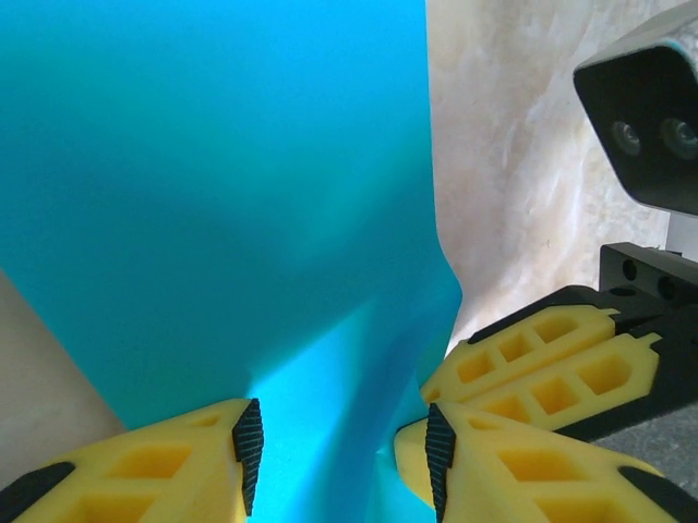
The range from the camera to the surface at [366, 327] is 121 mm.
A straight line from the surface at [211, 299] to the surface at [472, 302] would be 114 mm long.
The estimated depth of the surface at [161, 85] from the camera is 72 mm.
